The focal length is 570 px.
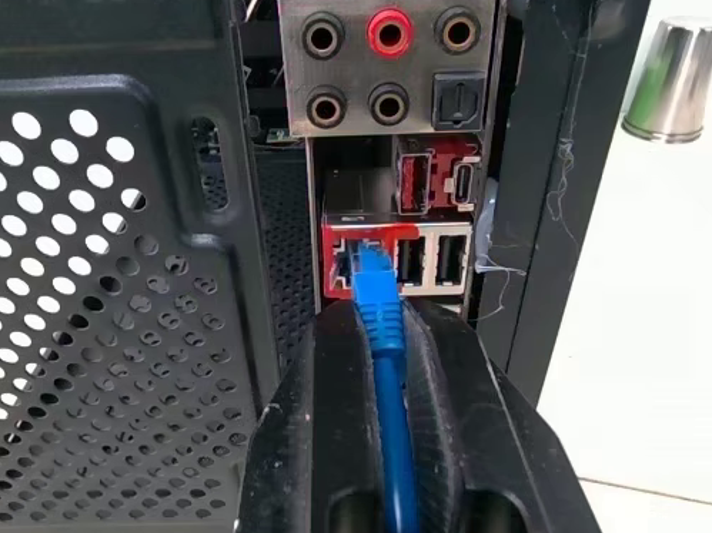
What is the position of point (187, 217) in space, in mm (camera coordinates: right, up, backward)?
(-35, 10, -115)

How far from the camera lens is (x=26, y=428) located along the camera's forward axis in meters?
0.150

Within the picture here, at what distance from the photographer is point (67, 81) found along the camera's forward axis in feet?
0.311

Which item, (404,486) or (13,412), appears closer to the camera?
(404,486)

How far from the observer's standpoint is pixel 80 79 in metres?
0.095

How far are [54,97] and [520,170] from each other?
86 millimetres

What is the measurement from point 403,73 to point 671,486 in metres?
0.197

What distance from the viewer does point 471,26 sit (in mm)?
95

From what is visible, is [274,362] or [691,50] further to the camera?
[691,50]

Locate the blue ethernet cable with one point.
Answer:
(384, 325)

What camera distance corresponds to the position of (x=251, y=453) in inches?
2.49

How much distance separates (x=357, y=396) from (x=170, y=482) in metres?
0.125

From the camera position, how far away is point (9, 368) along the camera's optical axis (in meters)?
0.135

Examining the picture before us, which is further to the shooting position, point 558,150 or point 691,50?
point 691,50

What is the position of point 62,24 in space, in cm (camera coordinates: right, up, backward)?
(-4.8, 4.0, -8.9)

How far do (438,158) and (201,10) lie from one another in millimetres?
52

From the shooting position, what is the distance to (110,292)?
4.88 inches

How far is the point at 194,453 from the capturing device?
15.9 centimetres
